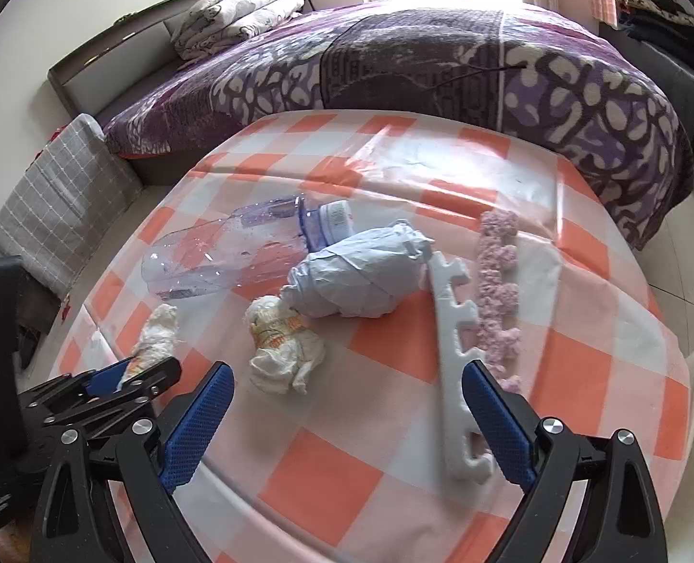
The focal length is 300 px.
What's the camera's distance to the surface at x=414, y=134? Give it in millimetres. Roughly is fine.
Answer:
291 millimeters
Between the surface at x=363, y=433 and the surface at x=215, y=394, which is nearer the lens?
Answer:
The surface at x=215, y=394
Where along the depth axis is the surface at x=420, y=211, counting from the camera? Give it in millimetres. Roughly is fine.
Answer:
219 millimeters
